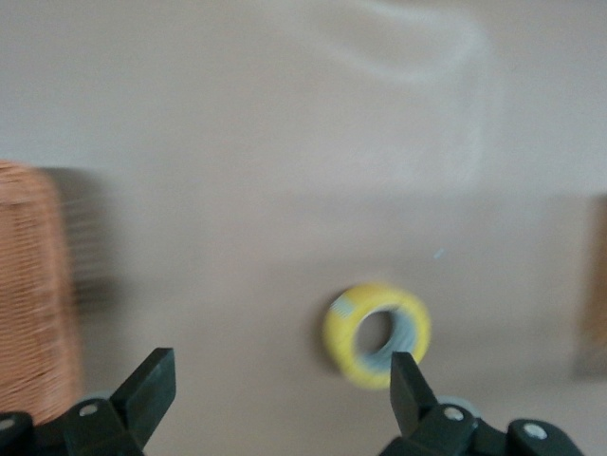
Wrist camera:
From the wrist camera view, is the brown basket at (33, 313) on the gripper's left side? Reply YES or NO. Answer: YES
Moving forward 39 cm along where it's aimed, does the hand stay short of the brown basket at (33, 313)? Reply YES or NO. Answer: NO
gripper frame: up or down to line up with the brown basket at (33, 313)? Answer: down
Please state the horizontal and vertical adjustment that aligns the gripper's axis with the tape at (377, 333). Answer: right by 9.9 cm, down by 9.2 cm
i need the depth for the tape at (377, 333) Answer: ~46.4 cm
